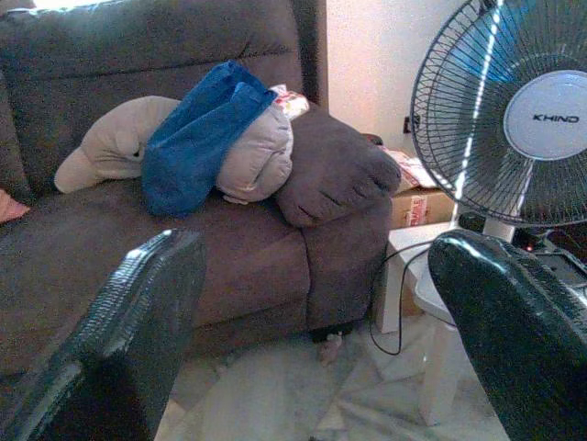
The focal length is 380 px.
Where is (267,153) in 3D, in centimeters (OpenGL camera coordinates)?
(-6.3, 15.1, -85.0)

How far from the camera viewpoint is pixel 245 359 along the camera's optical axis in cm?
104.2

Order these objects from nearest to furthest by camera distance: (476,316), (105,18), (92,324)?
(92,324)
(476,316)
(105,18)

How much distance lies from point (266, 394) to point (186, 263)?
970 millimetres

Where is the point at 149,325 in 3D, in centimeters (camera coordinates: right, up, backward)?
(-2.6, -1.9, -6.7)

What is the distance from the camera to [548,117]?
0.438 metres

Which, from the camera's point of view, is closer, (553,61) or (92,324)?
(92,324)

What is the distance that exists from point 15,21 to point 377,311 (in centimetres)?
131.1

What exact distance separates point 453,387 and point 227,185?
0.680 m

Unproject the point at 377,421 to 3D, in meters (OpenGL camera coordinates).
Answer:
(0.199, -0.484, -0.883)

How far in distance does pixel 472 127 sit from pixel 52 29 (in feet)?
3.725

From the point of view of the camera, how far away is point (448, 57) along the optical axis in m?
0.516

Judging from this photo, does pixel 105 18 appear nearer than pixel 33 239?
No

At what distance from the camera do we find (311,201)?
80.3 cm

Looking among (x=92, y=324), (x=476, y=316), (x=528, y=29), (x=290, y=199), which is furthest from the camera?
(x=290, y=199)

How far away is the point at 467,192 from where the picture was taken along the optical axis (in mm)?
582

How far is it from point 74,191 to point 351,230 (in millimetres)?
760

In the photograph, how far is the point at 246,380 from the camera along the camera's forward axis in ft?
3.234

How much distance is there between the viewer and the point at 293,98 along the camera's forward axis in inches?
43.74

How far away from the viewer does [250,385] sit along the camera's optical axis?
3.198 feet

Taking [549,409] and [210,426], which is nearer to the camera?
[549,409]

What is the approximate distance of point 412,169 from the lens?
104.1cm

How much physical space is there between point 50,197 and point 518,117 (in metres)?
1.102
